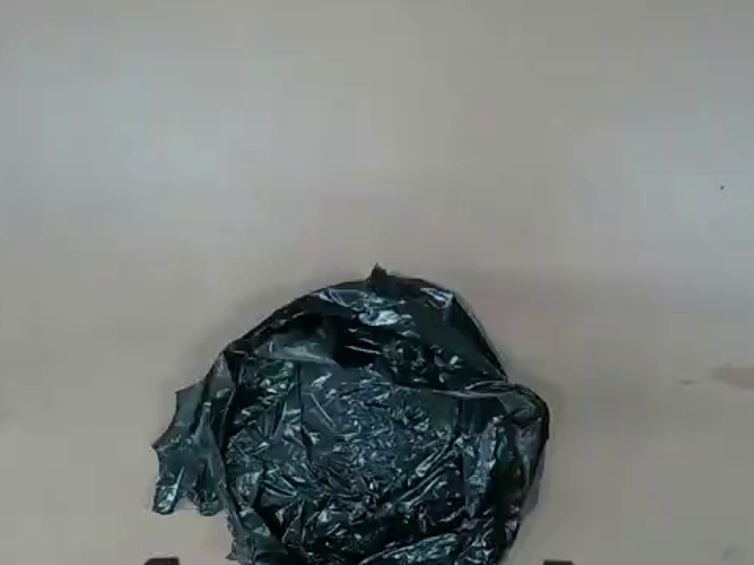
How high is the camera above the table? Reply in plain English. It's 59.3 cm up.
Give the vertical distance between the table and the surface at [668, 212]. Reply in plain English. It's 0.0 cm up.
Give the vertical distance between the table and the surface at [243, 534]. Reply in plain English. It's 3.4 cm up.
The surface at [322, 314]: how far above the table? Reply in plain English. It's 7.4 cm up.
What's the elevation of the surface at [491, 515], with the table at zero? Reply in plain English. It's 3.1 cm up.
